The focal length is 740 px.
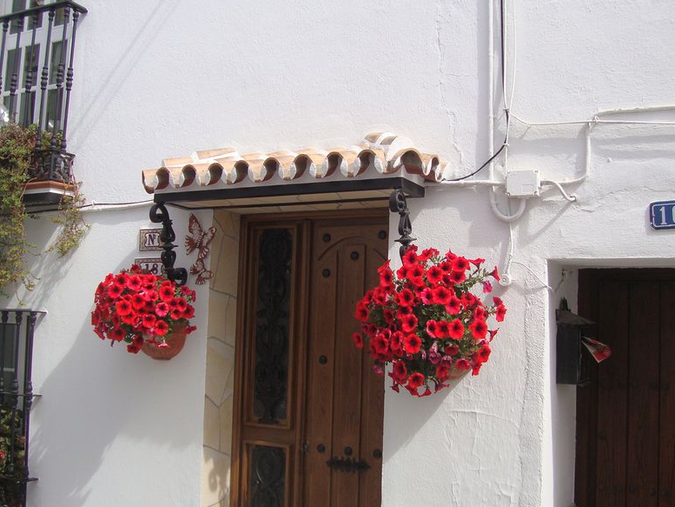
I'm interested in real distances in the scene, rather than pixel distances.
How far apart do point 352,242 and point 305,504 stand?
1590mm

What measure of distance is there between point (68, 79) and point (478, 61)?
9.34ft

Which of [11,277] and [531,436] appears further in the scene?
[11,277]

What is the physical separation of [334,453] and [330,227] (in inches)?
52.6

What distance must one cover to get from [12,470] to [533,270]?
3.62m

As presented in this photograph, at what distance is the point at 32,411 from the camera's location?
5.00 meters

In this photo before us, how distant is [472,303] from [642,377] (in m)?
1.24

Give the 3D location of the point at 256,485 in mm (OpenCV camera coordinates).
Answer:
(-498, 1429, 4548)

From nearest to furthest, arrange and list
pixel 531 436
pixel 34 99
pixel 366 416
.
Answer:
pixel 531 436 < pixel 366 416 < pixel 34 99

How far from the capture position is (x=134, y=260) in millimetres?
4735

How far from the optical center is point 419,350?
11.1 feet

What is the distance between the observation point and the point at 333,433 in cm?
434

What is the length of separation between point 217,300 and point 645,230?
242cm

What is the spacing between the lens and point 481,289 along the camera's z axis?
370 cm

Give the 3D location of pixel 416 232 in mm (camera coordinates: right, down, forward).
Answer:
(417, -109, 3925)

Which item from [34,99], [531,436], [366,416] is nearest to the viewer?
[531,436]

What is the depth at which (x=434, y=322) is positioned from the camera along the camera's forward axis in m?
3.37

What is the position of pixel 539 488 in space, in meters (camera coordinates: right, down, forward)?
(0.95, 1.11, 3.49)

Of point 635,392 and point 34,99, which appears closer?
point 635,392

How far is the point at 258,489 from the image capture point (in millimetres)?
4536

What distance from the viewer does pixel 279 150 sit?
434 centimetres

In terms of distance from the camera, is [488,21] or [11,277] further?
[11,277]

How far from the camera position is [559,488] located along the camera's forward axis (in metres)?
3.80
